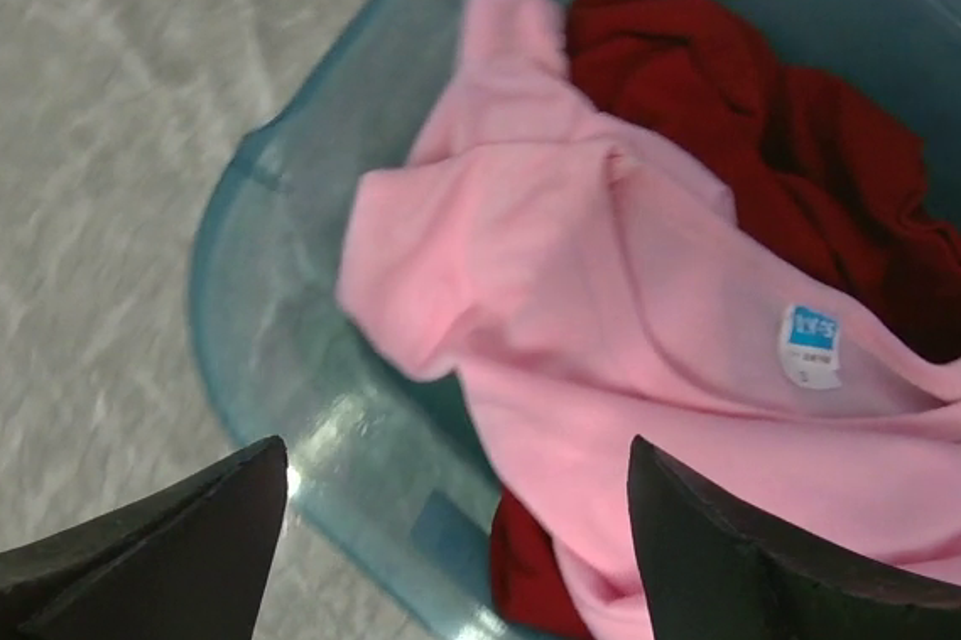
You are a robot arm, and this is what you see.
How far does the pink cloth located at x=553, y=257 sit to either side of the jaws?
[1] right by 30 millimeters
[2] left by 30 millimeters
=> 1
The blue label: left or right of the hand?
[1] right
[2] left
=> 1
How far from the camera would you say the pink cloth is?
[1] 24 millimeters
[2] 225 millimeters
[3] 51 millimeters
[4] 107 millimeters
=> 2
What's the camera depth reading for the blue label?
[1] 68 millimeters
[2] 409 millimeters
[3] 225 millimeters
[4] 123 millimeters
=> 3
